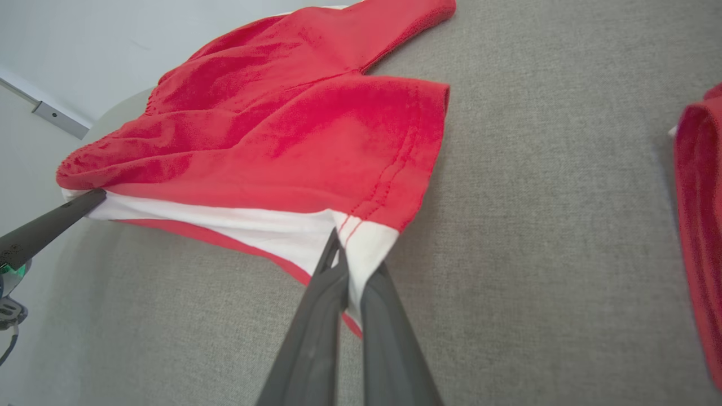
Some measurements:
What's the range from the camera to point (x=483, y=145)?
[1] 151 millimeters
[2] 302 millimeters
1
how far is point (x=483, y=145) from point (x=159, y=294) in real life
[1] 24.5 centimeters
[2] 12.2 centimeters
1
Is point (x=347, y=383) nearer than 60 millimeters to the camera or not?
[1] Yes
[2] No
2
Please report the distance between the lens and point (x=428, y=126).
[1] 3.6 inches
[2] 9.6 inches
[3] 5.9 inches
3
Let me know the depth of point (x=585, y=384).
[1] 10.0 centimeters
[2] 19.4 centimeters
1
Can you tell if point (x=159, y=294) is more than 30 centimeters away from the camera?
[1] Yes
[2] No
2
